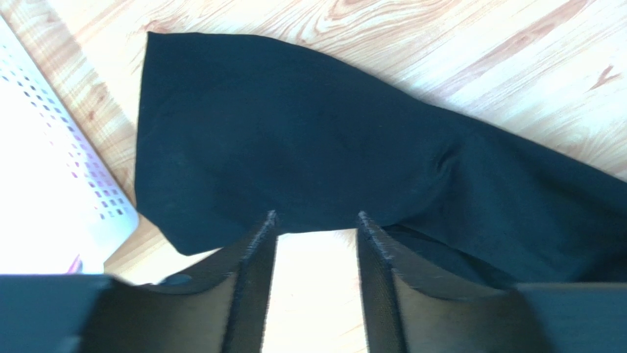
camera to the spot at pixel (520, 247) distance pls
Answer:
28.2 cm, roughly.
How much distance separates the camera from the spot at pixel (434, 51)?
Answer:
Estimated at 27.6 cm.
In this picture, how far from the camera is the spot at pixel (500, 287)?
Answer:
29.2 cm, roughly.
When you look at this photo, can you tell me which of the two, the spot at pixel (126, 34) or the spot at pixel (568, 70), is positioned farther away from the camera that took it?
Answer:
That's the spot at pixel (126, 34).
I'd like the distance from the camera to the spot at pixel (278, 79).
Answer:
Depth: 28.9 cm.
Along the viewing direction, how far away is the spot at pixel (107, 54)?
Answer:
The camera is 31.2 cm from the spot at pixel (107, 54).
